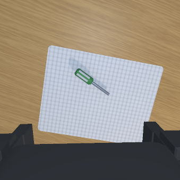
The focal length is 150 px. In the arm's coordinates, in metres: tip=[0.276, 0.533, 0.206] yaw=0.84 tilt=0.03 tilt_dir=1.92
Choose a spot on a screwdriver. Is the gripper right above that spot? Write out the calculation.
Screwdriver: pixel (88, 79)
Going straight down, the gripper lands at: (86, 88)
Gap right in the picture: about 0.004 m
Gap up in the picture: about 0.022 m
Picture right, in the arm's axes = (cos(yaw), sin(yaw)) = (cos(0.84), sin(0.84)) = (0.667, 0.745)
Picture up, in the arm's axes = (-sin(yaw), cos(yaw)) = (-0.745, 0.667)
Move = gap right * picture right + gap up * picture up = 0.004 * (0.667, 0.745) + 0.022 * (-0.745, 0.667) = (-0.014, 0.018) m
New position = tip + move = (0.276, 0.533) + (-0.014, 0.018) = (0.262, 0.551) m
Length of the move = sqrt((-0.014)^2 + 0.018^2) = 0.023 m
Lined up (within 0.02 m)? 0.023 >= 0.02, so no
